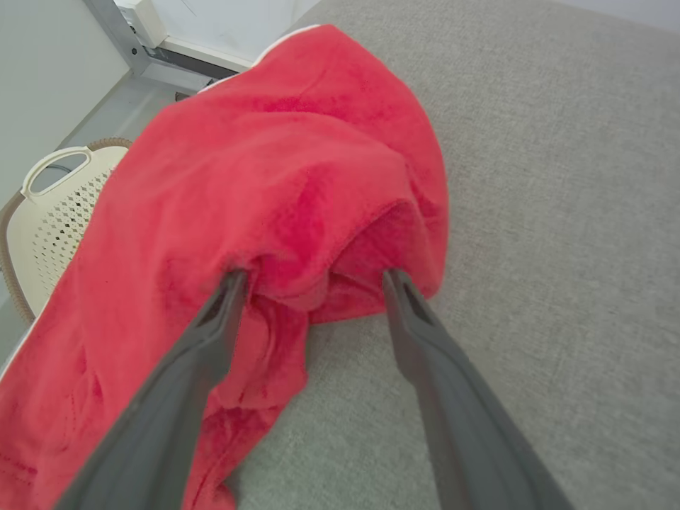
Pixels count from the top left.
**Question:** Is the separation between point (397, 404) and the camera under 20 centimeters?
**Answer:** yes

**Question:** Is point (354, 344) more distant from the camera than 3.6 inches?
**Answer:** yes

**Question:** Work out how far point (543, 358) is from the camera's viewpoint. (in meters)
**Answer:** around 0.125 meters

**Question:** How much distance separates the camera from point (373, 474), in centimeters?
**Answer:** around 11.3 centimeters

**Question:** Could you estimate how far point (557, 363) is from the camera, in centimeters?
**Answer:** around 12.4 centimeters

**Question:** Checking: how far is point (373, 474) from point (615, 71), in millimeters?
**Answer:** around 232 millimeters

